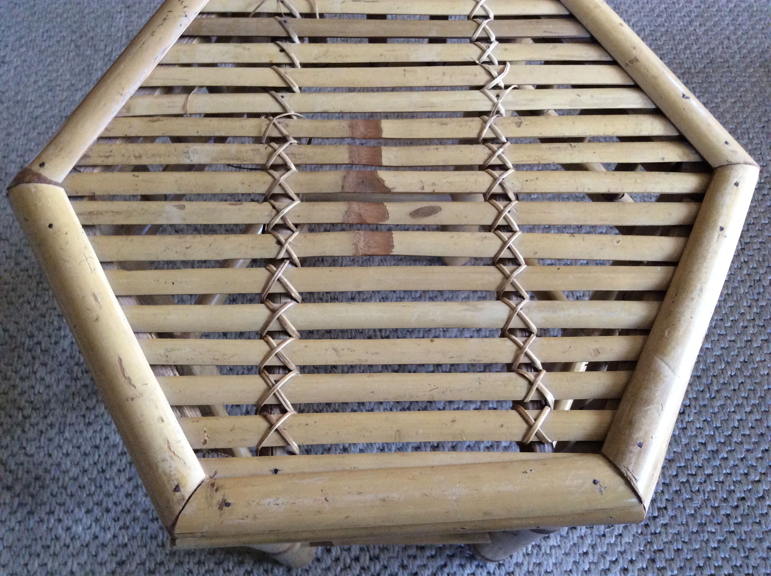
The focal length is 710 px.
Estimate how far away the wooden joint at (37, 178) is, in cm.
53.7
